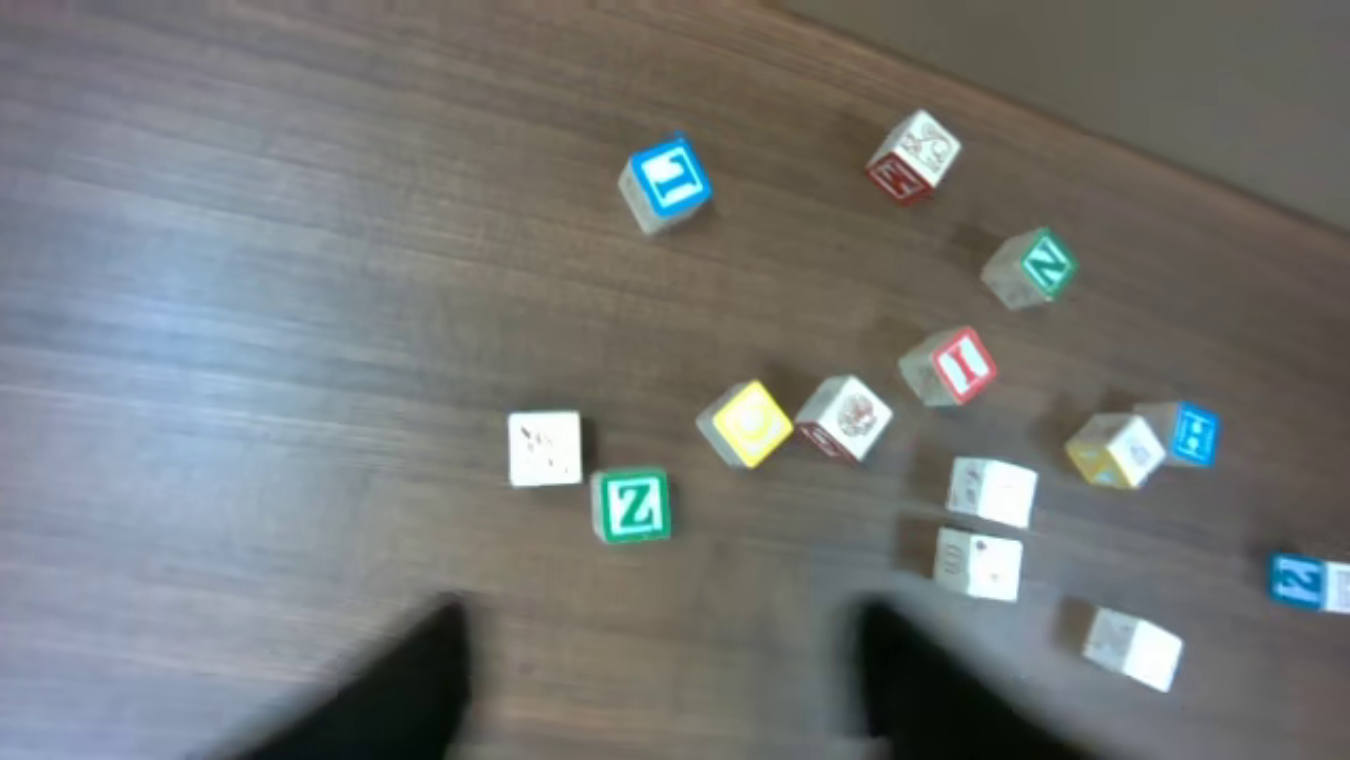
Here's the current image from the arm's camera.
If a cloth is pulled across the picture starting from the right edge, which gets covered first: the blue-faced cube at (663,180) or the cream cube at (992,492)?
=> the cream cube
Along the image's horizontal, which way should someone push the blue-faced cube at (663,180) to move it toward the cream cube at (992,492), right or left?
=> right
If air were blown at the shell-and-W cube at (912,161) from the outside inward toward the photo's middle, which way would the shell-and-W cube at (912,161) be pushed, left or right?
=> left
